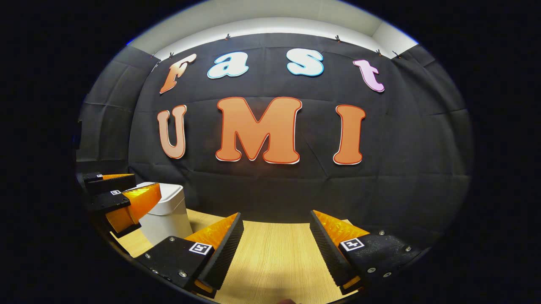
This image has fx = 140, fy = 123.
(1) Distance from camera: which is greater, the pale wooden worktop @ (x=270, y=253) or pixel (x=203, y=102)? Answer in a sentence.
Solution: In this photo, of the pale wooden worktop @ (x=270, y=253) and pixel (x=203, y=102), the more distant one is pixel (x=203, y=102).
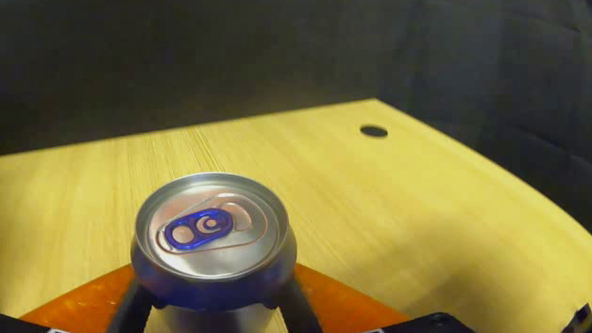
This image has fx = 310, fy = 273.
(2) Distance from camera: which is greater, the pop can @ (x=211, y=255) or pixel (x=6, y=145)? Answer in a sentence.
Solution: In this photo, of the pop can @ (x=211, y=255) and pixel (x=6, y=145), the more distant one is pixel (x=6, y=145).
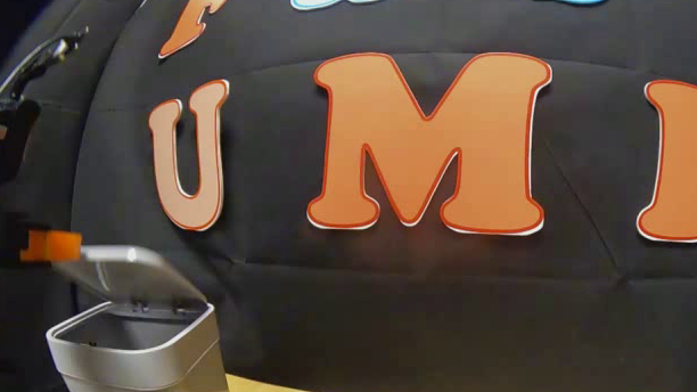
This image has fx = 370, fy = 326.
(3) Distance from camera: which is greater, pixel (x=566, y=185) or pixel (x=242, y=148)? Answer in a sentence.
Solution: In this photo, of pixel (x=566, y=185) and pixel (x=242, y=148), the more distant one is pixel (x=242, y=148).
